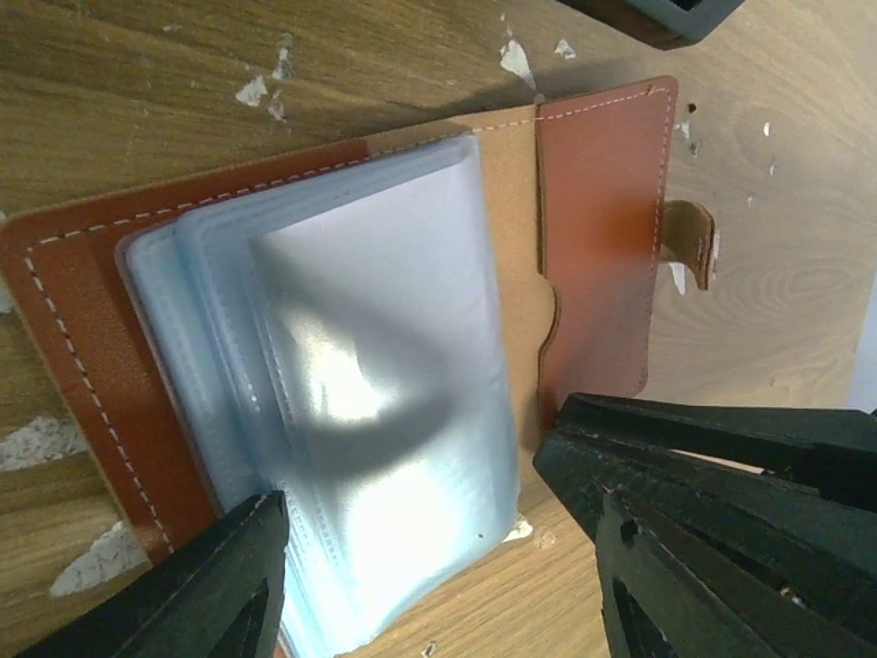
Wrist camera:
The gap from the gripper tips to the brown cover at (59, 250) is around 2.9 inches.
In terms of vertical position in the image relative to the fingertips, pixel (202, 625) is further down.
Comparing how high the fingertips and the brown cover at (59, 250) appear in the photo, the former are lower.
